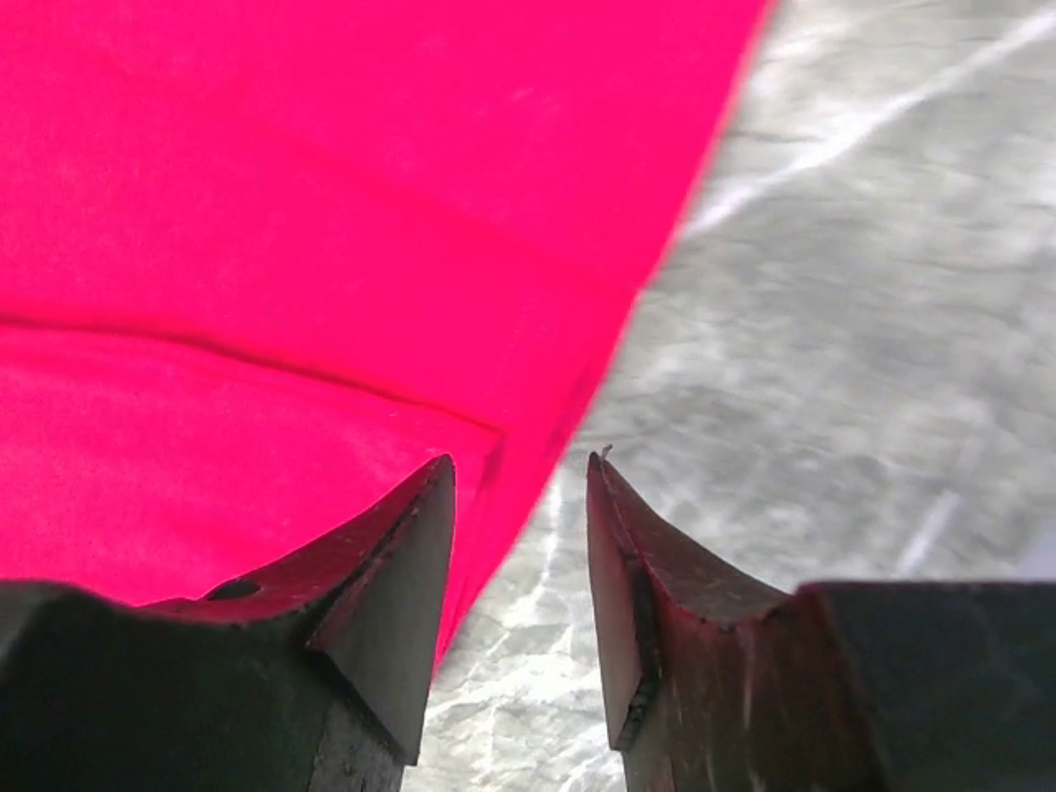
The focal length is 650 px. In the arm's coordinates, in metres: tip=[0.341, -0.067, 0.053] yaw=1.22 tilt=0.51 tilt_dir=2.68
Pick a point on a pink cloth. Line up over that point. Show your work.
Pink cloth: at (327, 246)
Going straight down, the gripper lands at: (515, 407)
Error right in the image ≈ -0.048 m
Error up in the image ≈ 0.045 m
Image right, in the arm's axes = (cos(yaw), sin(yaw)) = (cos(1.22), sin(1.22)) = (0.344, 0.939)
Image up, in the arm's axes = (-sin(yaw), cos(yaw)) = (-0.939, 0.344)
Move = error right * image right + error up * image up = -0.048 * (0.344, 0.939) + 0.045 * (-0.939, 0.344) = (-0.059, -0.030) m
New position = tip + move = (0.341, -0.067) + (-0.059, -0.030) = (0.282, -0.097) m
Length of the move = sqrt((-0.059)^2 + (-0.030)^2) = 0.066 m
Lined up before the move (within 0.02 m)? 0.066 >= 0.02, so no
